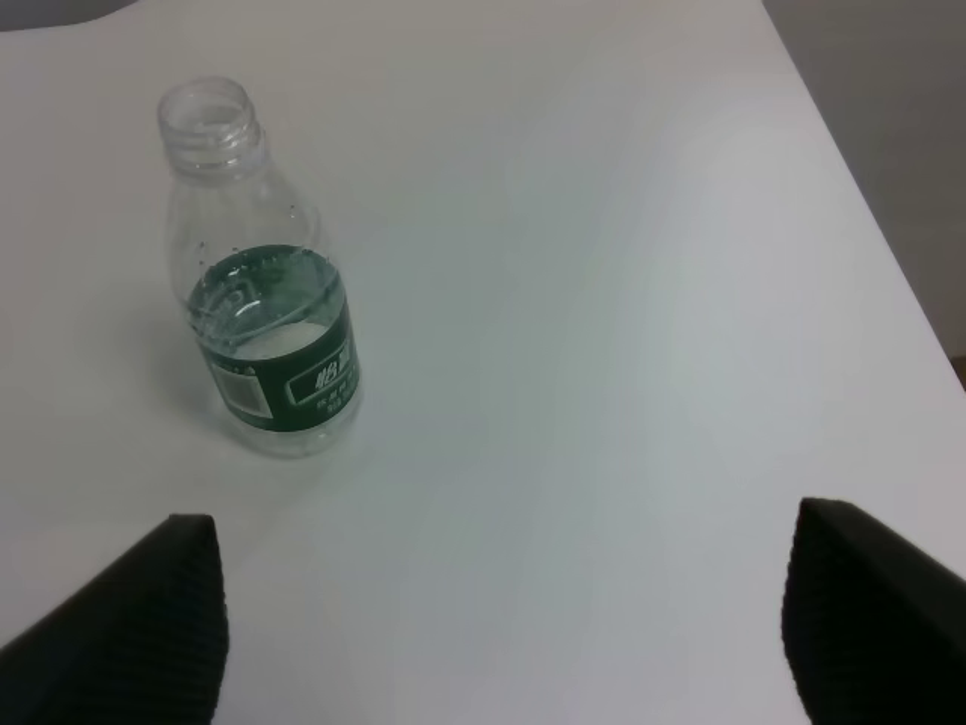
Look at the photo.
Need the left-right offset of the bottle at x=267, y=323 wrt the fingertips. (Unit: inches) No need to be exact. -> Maybe 3 inches to the left.
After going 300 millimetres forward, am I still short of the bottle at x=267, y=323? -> No
